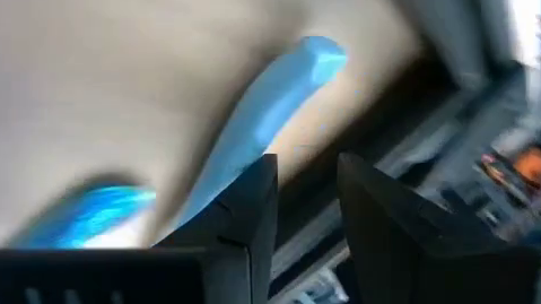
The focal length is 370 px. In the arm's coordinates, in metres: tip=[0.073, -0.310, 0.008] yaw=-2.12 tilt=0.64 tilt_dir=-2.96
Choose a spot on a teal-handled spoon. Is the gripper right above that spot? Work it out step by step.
Teal-handled spoon: at (259, 124)
Going straight down, the gripper lands at: (279, 119)
Error right in the picture: about -0.011 m
Error up in the picture: about 0.013 m
Picture right, in the arm's axes = (cos(yaw), sin(yaw)) = (cos(-2.12), sin(-2.12)) = (-0.522, -0.853)
Picture up, in the arm's axes = (-sin(yaw), cos(yaw)) = (0.853, -0.522)
Move = error right * picture right + error up * picture up = -0.011 * (-0.522, -0.853) + 0.013 * (0.853, -0.522) = (0.017, 0.003) m
New position = tip + move = (0.073, -0.310) + (0.017, 0.003) = (0.090, -0.307) m
Length of the move = sqrt(0.017^2 + 0.003^2) = 0.017 m
Lined up (within 0.02 m)? 0.017 < 0.02, so yes
